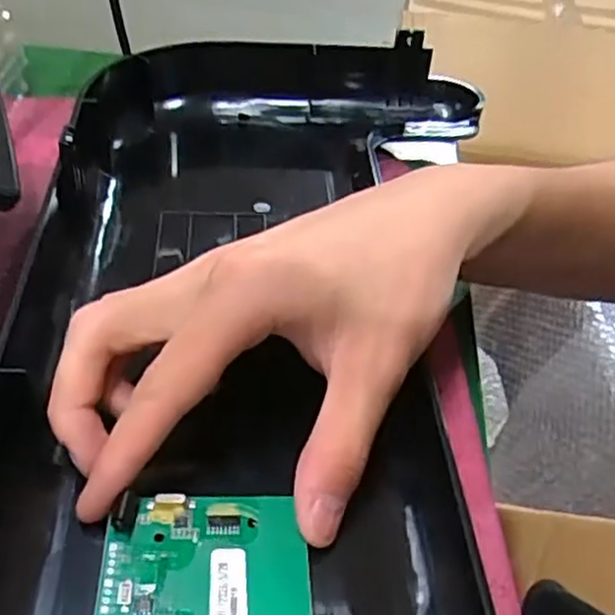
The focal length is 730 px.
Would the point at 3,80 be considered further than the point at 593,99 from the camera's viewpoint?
No

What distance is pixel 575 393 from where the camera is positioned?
2.577 ft

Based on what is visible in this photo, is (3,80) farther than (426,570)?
Yes

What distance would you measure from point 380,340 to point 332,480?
4.6 centimetres

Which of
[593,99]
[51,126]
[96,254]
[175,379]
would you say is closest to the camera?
[175,379]

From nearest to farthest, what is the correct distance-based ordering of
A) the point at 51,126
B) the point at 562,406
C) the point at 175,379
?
the point at 175,379 → the point at 51,126 → the point at 562,406

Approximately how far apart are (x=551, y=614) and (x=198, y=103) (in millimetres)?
365

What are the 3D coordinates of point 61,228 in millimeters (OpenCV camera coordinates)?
(-110, -35, 323)

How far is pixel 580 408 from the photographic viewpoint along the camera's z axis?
0.769 meters

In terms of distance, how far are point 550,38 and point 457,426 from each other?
1128 mm

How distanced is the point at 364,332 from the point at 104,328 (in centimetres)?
8.2

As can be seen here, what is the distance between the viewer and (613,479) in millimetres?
683

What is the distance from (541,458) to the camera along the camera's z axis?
0.783 meters

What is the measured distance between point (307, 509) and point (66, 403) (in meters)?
0.082

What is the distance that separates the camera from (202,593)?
206 millimetres

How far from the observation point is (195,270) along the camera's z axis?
239 mm

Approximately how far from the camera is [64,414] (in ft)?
0.750

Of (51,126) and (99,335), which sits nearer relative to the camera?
(99,335)

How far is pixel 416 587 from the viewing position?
0.218 metres

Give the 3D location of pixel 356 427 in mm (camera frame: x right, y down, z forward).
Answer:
(15, 37, 226)

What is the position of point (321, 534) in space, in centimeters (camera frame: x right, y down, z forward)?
(0.4, 6.9, 22.0)

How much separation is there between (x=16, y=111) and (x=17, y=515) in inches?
10.32

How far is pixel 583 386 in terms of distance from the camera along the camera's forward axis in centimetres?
77.7
